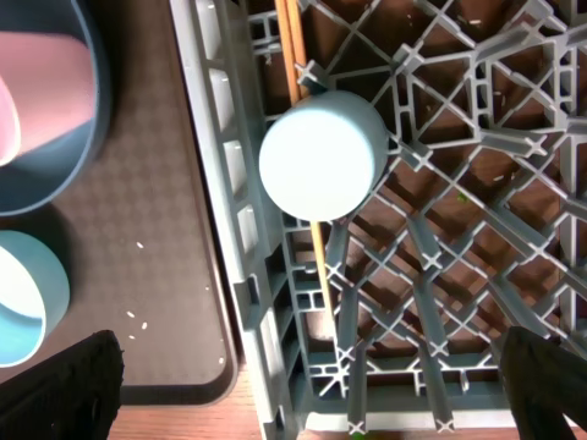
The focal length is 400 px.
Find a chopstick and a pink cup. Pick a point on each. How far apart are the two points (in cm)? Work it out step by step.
Chopstick: at (290, 48), depth ≈ 25.8 cm
Pink cup: at (21, 73), depth ≈ 23.8 cm
Gap across the image ≈ 16.4 cm
Depth gap = 25.8 - 23.8 = 2.0 cm
Distance = √(gap across the image² + depth gap²) = √(16.4² + 2.0²) = 16.5 cm
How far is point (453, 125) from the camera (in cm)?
26.6
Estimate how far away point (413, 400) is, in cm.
31.6
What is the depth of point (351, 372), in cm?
29.2
